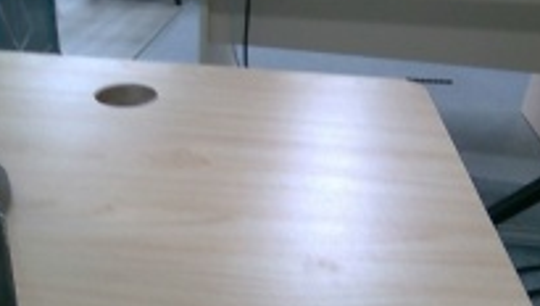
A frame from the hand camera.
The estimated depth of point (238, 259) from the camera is 11.1 in.
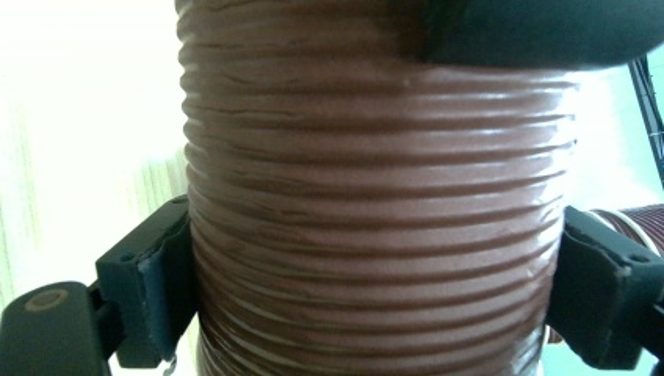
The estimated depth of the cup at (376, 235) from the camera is 1.8 in.
